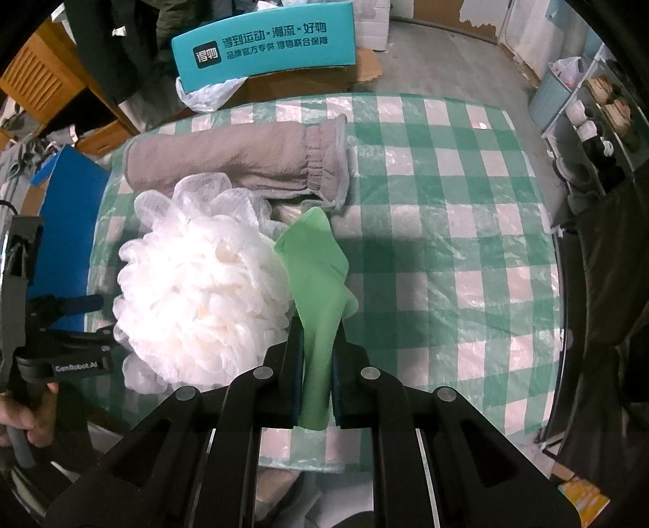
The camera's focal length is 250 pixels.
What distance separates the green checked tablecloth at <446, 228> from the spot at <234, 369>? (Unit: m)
0.223 m.

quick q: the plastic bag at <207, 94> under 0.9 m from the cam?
Yep.

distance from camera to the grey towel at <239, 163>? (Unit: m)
0.170 m.

